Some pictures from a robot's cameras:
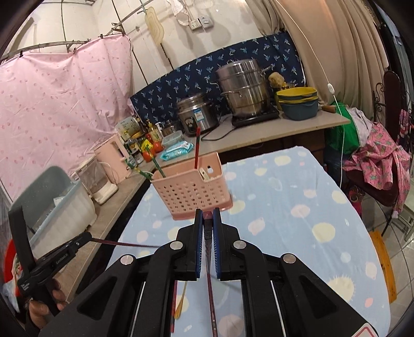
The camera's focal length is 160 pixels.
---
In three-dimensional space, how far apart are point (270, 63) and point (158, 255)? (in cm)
127.8 centimeters
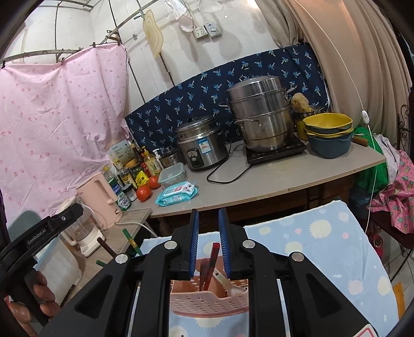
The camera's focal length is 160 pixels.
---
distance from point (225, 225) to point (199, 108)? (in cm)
99.5 centimeters
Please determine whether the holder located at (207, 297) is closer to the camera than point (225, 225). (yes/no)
no
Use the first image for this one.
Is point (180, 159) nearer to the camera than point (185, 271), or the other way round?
point (185, 271)
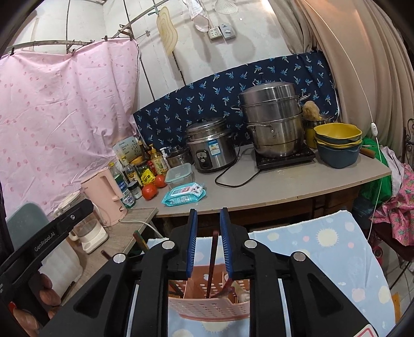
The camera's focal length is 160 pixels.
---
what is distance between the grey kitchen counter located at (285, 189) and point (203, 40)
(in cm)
108.9 centimeters
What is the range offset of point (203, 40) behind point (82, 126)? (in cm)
16.3 centimeters
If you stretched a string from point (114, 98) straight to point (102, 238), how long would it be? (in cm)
87.3 centimeters
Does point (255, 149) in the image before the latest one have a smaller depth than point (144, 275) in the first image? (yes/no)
no
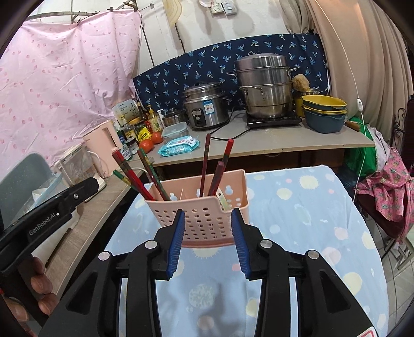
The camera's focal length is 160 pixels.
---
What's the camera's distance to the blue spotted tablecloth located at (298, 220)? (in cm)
31.5 centimeters
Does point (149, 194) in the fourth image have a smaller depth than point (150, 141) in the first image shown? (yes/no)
yes
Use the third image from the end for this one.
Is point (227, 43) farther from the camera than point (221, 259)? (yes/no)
yes
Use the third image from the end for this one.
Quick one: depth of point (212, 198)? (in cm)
60.5 centimeters
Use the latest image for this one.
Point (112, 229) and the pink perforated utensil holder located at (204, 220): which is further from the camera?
point (112, 229)
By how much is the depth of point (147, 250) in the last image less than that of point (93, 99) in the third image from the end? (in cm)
71.0 centimeters
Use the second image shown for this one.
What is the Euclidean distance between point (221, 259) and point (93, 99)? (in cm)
115.0 centimeters
